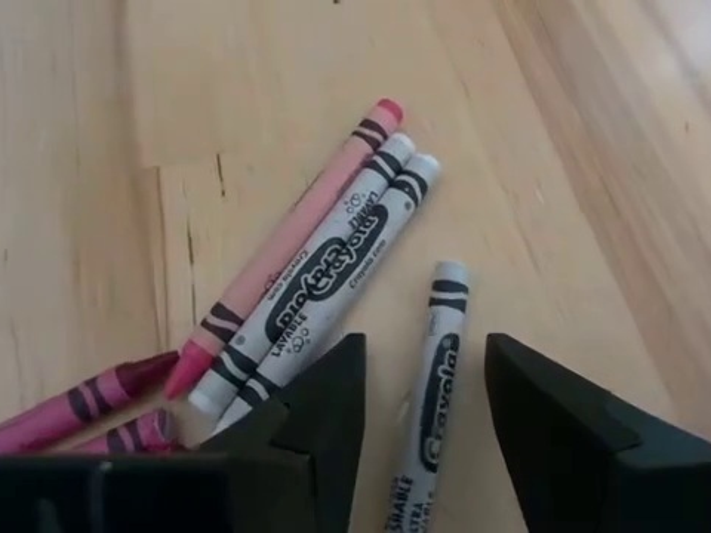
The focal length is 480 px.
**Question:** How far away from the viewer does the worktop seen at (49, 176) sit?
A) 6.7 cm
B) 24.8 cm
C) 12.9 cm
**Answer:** C) 12.9 cm

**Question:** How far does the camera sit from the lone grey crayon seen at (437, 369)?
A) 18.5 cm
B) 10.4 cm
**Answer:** B) 10.4 cm

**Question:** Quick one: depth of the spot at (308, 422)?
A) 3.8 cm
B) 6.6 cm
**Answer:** B) 6.6 cm

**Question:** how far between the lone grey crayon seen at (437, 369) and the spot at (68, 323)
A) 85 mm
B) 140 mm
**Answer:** A) 85 mm

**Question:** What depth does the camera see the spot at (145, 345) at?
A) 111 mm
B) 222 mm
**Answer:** A) 111 mm

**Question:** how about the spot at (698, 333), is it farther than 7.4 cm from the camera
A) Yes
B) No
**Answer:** A) Yes

